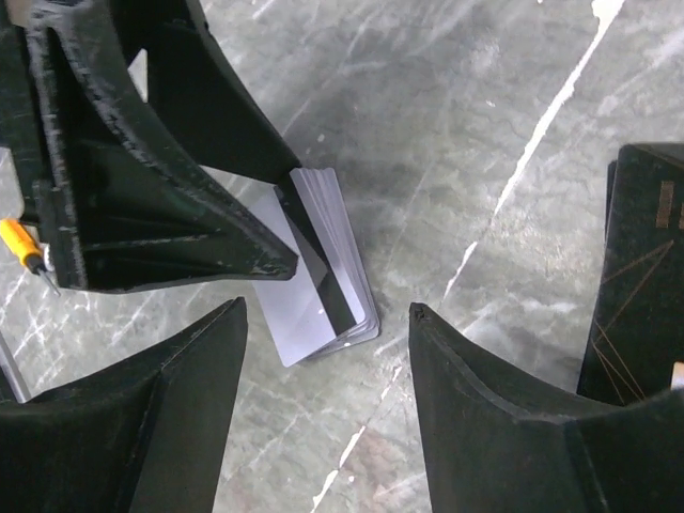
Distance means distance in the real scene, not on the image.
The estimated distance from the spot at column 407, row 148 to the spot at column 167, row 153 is 11.1 centimeters.
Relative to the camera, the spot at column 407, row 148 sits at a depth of 21.3 centimeters.
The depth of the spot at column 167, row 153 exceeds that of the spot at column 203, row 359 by 3.9 centimeters.
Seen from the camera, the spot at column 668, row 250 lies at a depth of 14.7 centimeters.
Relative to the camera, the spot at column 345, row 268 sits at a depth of 21.3 centimeters.
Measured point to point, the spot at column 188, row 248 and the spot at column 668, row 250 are 16.6 centimeters apart.
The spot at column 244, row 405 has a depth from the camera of 25.9 centimeters.
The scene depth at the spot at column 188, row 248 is 17.7 centimeters.
